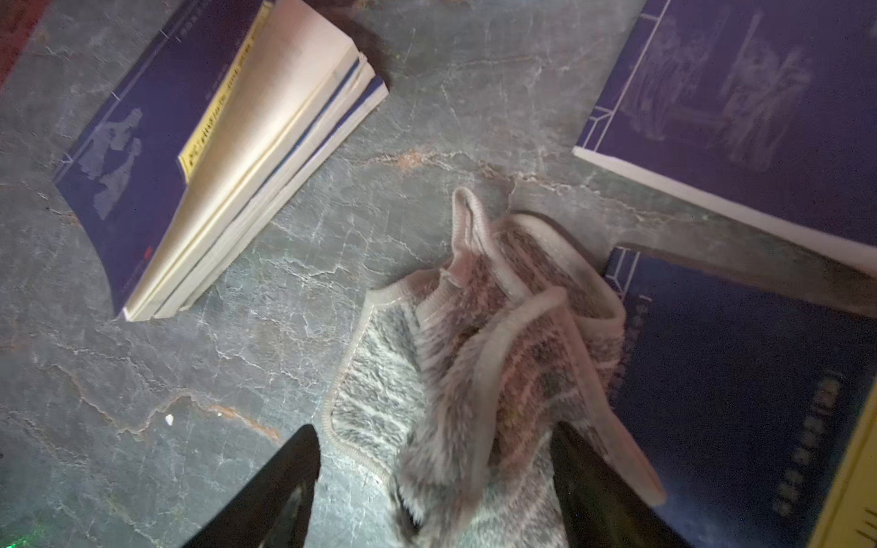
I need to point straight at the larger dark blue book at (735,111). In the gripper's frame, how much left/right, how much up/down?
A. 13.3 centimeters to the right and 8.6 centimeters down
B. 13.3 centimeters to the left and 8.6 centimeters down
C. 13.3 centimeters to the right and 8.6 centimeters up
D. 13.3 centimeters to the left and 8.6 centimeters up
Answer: C. 13.3 centimeters to the right and 8.6 centimeters up
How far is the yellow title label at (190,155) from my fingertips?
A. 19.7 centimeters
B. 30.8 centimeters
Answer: A. 19.7 centimeters
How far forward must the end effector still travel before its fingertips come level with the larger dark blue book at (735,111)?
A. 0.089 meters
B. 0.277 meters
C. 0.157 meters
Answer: A. 0.089 meters
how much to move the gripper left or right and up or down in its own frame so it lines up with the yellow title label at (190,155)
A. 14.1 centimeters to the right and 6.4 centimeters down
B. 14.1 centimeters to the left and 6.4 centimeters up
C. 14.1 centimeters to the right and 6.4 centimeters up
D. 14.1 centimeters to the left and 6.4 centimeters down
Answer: B. 14.1 centimeters to the left and 6.4 centimeters up
